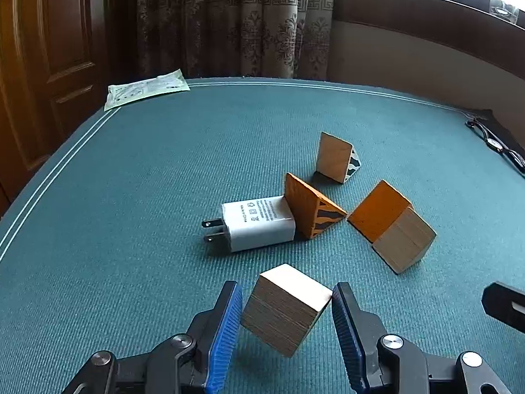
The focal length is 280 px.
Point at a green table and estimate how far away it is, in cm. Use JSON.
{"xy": [374, 126], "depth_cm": 33.4}
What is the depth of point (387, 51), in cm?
55.3
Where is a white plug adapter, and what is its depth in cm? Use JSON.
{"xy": [256, 223], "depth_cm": 16.9}
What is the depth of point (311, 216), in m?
0.176
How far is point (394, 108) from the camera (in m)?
0.394
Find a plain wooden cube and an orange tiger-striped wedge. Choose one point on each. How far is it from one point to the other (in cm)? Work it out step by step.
Plain wooden cube: pixel (286, 313), depth ≈ 11.1 cm
Orange tiger-striped wedge: pixel (311, 205), depth ≈ 17.1 cm
Gap across the image ≈ 5.0 cm
Depth gap = 17.1 − 11.1 = 6.0 cm
Total distance = √(gap across the image² + depth gap²) = √(5.0² + 6.0²) = 7.8 cm
